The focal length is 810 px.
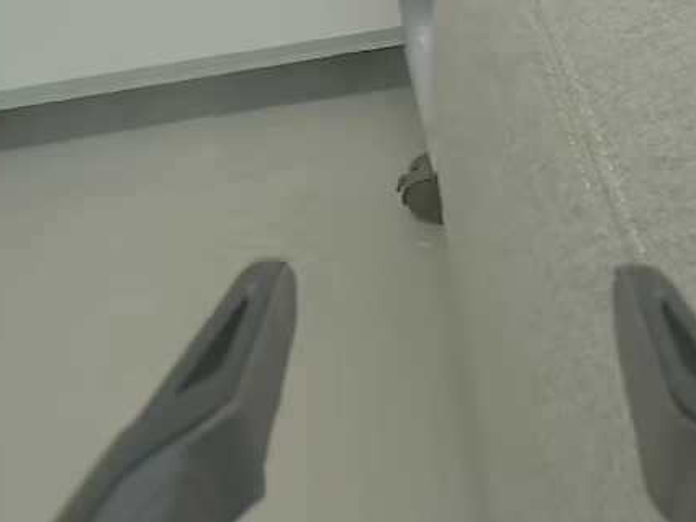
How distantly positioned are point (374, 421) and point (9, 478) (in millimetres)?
259

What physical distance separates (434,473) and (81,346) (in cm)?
30.5

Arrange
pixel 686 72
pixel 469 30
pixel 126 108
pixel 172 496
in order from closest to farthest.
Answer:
pixel 172 496 → pixel 686 72 → pixel 469 30 → pixel 126 108

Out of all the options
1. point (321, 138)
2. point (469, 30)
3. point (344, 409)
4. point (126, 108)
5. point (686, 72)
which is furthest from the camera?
point (126, 108)

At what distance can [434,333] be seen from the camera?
1.978ft

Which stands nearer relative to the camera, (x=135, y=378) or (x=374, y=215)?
(x=135, y=378)

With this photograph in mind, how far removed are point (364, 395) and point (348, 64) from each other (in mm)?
406

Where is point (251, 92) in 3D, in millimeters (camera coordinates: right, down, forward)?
(-101, -177, 847)

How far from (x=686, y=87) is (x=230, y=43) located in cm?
58.8

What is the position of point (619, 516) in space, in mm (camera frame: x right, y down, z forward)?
(66, 62, 192)

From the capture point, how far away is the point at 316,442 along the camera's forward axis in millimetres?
563

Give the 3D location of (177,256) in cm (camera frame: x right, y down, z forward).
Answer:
(-14.5, -0.5, 70.6)

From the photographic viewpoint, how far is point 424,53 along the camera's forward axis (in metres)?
0.708

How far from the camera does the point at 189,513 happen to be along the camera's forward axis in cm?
8.1

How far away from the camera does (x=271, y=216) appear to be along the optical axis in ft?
2.351

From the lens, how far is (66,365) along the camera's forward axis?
0.650 m

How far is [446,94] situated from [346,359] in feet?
0.894

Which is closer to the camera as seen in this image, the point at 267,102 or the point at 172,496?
the point at 172,496

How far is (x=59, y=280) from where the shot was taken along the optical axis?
713 mm

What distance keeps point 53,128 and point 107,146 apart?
0.256ft

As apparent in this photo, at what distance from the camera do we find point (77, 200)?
77.7 cm

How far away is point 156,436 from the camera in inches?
3.29

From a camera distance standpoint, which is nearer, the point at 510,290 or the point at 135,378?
the point at 510,290
